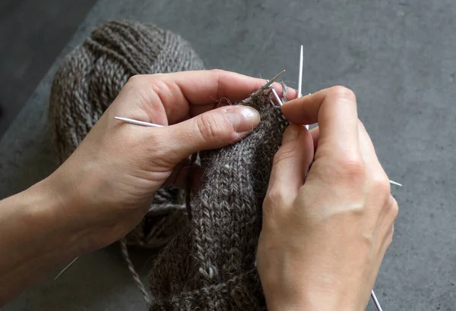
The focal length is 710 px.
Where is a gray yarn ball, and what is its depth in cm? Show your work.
Position in the image: (103, 86)
Edges: (105, 23), (146, 246)
Size in pixels = sqrt((146 - 105)^2 + (246 - 23)^2) = 227 px
Real size: about 15.0 cm
Distance from the camera = focal length * real size / size in pixels = 710 * 15.0 / 227 = 46.9 cm
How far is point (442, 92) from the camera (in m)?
0.53
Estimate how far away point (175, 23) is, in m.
0.57
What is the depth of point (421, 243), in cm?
49.0
